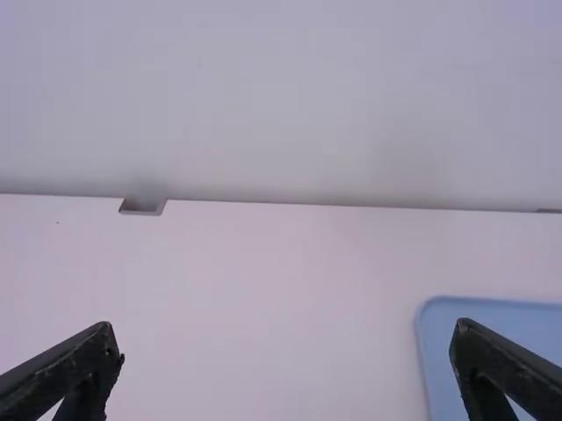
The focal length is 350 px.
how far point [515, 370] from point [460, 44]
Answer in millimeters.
Roughly 368mm.
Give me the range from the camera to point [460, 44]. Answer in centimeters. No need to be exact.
Roughly 34cm.
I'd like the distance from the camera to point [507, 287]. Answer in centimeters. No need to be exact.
Roughly 39cm.
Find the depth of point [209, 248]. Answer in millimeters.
Roughly 441mm.
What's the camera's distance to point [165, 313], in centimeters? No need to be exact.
Roughly 38cm.
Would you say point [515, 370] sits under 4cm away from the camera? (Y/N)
N.
